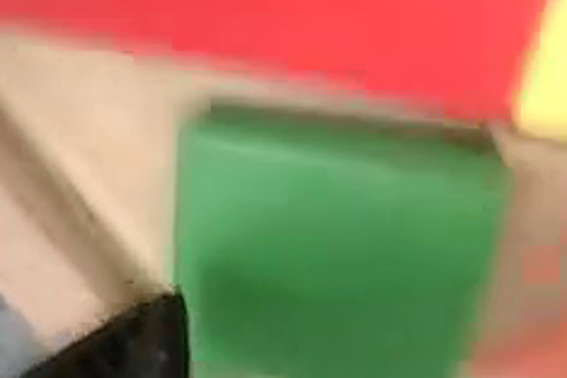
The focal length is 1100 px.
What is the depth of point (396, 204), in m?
0.127
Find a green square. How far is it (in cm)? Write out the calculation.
Position in the image: (333, 238)
Edge pixels: (174, 243), (482, 283)
Apparent size = √((482 − 174)² + (283 − 243)²) = 311 px
Physical size ≈ 3.7 cm
Depth = focal length × physical size / apparent size = 1100 × 3.7 / 311 = 13.1 cm
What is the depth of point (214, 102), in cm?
13.0
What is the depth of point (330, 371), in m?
0.138
